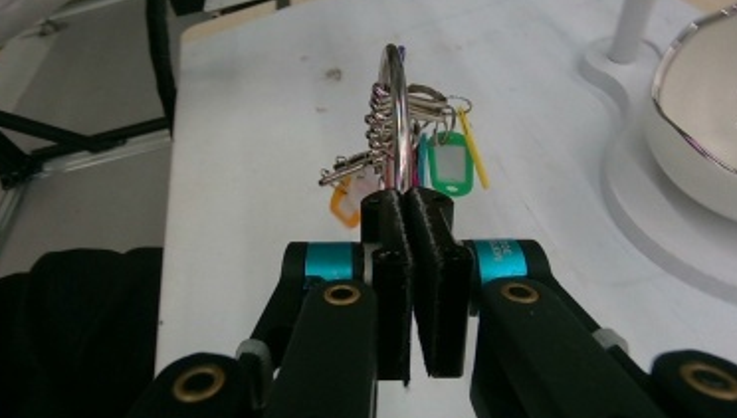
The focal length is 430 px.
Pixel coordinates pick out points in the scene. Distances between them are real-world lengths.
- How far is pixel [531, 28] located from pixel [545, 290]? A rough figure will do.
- I'd say 43 cm.
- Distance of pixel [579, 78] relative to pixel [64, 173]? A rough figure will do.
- roughly 167 cm
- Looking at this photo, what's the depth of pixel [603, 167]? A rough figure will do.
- 30 cm from the camera.
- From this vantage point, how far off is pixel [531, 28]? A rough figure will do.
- That's 43 cm.
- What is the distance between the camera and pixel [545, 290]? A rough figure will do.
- Its depth is about 7 cm.
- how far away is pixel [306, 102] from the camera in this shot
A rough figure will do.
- Approximately 42 cm.
